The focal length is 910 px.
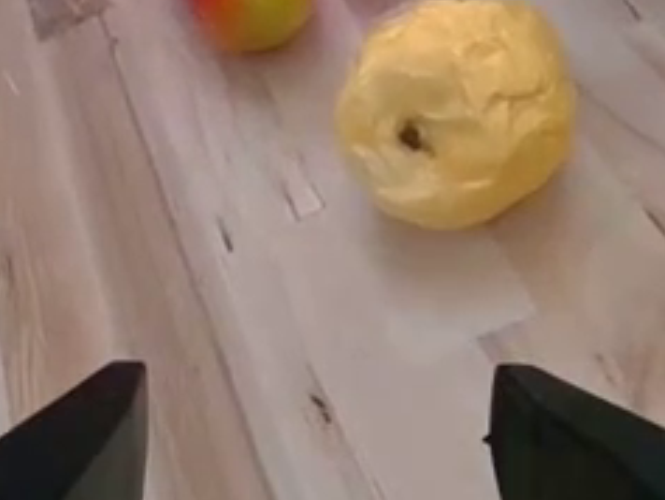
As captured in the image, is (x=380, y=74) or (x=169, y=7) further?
(x=169, y=7)

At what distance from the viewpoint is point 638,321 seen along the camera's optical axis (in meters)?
0.28

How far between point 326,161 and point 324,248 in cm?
3.8

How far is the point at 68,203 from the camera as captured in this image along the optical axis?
1.175ft

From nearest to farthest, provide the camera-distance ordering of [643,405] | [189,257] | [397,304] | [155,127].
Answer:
[643,405]
[397,304]
[189,257]
[155,127]

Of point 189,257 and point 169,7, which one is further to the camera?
point 169,7

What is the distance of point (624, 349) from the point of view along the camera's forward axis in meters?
0.27

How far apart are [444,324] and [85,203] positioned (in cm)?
15.4

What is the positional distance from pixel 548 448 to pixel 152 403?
0.737ft

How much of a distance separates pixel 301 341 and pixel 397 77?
0.09m

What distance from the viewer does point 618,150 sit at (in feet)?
1.02

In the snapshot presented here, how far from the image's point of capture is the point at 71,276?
33.8 cm

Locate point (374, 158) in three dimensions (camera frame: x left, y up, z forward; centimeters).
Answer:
(-1.2, 2.8, 28.5)

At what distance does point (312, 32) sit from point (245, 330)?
13.8cm

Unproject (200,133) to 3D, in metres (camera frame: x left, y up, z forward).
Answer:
(0.053, 0.046, 0.361)

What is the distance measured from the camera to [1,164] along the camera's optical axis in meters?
0.38

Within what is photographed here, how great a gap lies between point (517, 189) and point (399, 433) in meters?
0.08

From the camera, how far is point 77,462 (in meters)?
0.08

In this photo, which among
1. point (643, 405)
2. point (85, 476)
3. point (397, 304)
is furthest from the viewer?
point (397, 304)

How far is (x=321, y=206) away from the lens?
1.075 feet

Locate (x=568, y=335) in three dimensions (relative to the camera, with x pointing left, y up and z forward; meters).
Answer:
(-0.069, -0.025, 0.280)

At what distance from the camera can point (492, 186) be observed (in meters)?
0.27

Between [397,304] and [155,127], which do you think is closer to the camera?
[397,304]
